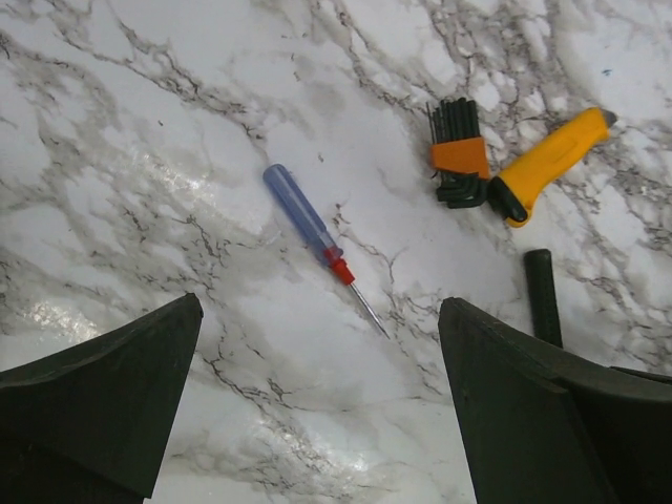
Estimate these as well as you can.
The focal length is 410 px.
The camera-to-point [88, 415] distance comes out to 8.2 cm.
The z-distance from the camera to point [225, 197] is 25.0 cm.
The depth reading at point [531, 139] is 31.7 cm.
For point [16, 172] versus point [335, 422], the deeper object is point [335, 422].
